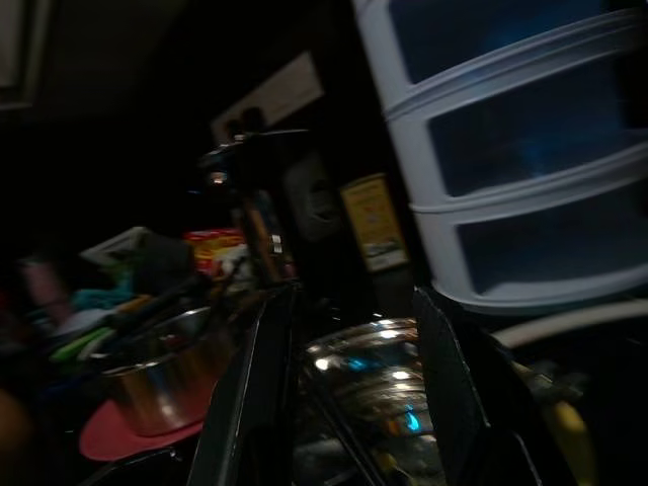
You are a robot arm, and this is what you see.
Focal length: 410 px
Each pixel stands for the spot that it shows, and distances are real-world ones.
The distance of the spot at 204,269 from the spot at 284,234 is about 0.38 meters.
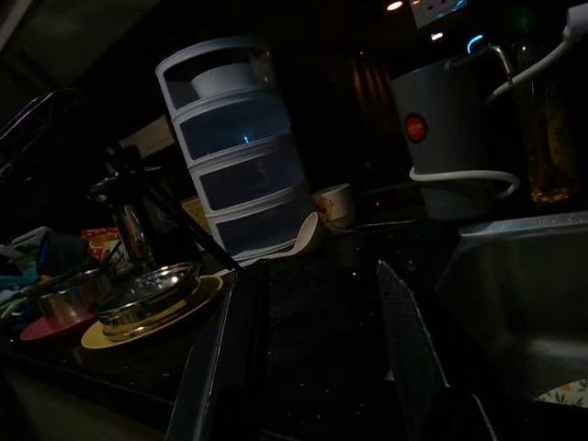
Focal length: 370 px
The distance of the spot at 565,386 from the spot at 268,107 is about 0.65 meters.
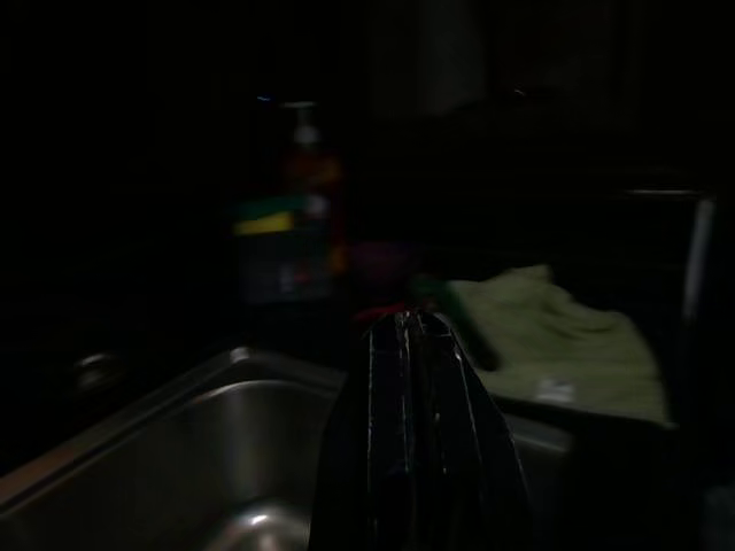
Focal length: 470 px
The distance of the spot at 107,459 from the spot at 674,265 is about 0.64 meters.
